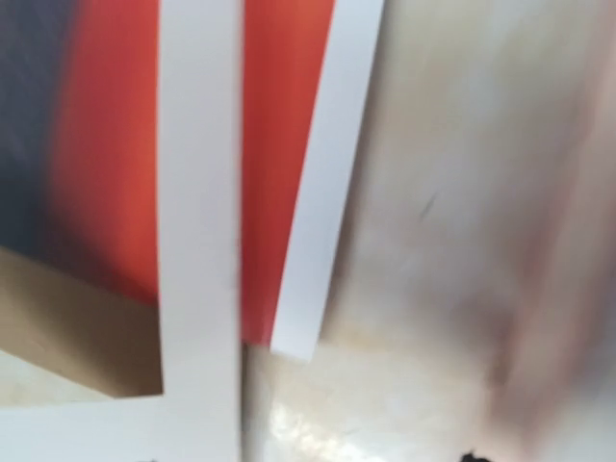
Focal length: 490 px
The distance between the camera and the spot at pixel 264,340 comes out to 17.0 centimetres.
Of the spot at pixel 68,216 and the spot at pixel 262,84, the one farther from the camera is the spot at pixel 68,216.
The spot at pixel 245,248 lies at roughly 17.2 centimetres from the camera.
